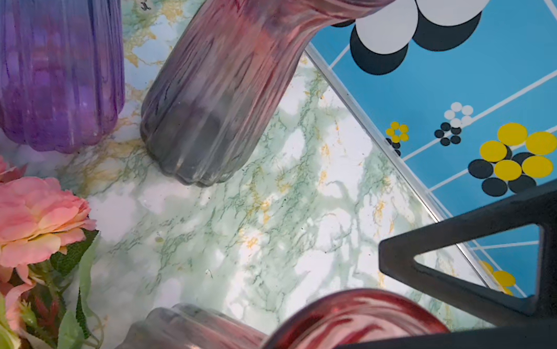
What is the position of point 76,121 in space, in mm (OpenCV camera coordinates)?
(-153, -38, 247)

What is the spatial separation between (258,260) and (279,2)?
223 mm

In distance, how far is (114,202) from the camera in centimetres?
28.1

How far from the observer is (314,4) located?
0.15 m

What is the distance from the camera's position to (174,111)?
0.26m

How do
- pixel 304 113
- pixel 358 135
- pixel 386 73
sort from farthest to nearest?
pixel 386 73 → pixel 358 135 → pixel 304 113

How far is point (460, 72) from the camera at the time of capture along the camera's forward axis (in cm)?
47.3

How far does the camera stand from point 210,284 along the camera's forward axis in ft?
0.98

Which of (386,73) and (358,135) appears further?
(386,73)

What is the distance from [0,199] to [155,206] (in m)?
0.13

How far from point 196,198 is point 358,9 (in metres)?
0.22

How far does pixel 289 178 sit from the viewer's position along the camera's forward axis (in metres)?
0.39

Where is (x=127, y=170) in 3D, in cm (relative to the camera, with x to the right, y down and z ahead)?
(-13.5, -0.3, 29.7)

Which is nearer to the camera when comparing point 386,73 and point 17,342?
point 17,342

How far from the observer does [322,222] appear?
0.39m

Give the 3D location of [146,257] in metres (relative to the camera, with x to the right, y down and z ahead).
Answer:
(-0.112, 0.065, 0.279)

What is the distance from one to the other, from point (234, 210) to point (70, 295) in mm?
159

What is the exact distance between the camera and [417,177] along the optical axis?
22.24 inches

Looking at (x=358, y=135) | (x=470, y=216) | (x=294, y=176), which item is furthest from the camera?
(x=358, y=135)

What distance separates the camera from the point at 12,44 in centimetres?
18.9

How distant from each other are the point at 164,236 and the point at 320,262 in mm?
164

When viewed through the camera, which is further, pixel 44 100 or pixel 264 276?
pixel 264 276

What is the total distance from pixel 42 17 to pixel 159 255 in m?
0.18
